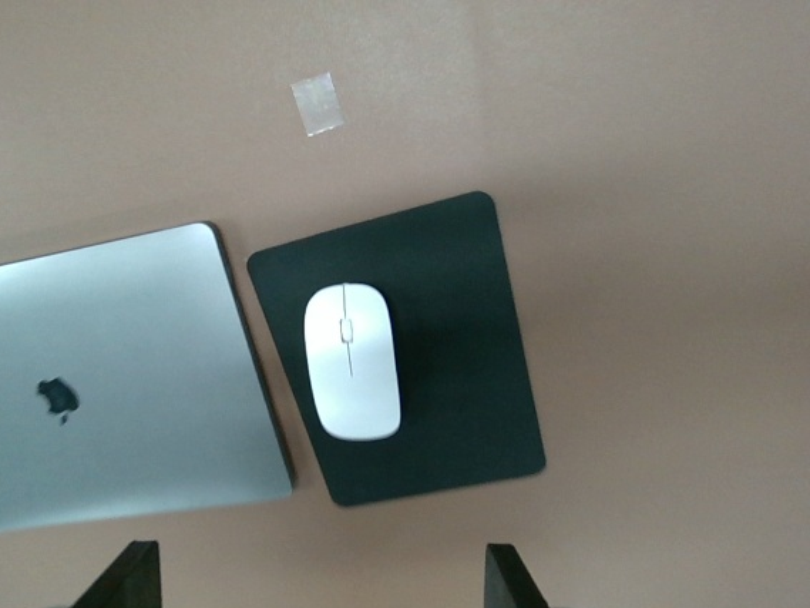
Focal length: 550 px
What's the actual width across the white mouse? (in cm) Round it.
6
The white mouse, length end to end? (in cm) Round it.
11
